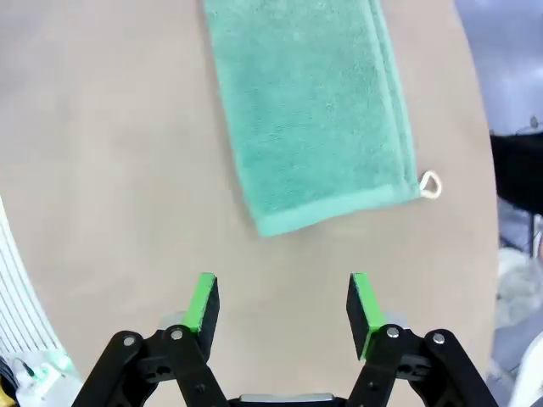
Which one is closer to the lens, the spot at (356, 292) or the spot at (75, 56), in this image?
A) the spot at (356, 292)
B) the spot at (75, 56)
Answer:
A
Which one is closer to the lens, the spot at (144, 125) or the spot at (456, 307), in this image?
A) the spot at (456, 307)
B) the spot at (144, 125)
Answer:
B
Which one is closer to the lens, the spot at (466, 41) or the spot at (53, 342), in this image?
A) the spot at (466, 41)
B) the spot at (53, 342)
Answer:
A
